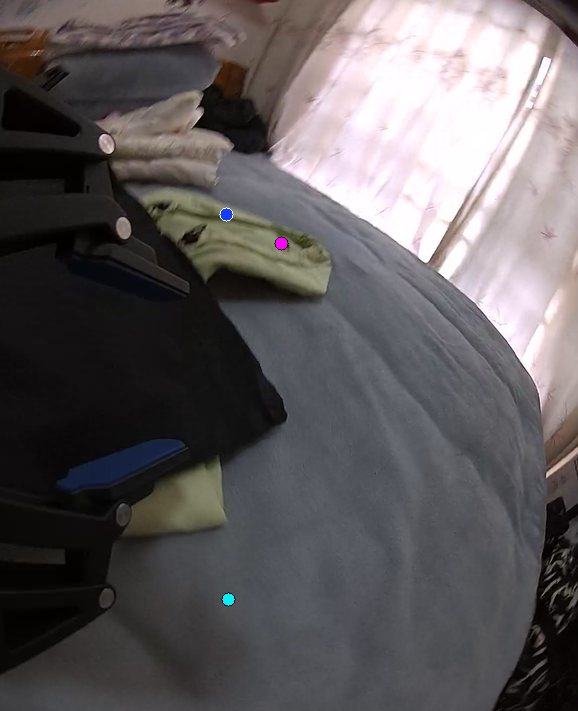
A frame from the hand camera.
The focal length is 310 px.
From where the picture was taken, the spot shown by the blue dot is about 41.5 centimetres away.
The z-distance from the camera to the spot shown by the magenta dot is 41.4 centimetres.
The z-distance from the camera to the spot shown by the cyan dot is 11.6 centimetres.
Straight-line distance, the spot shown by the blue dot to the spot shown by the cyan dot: 45.6 centimetres.
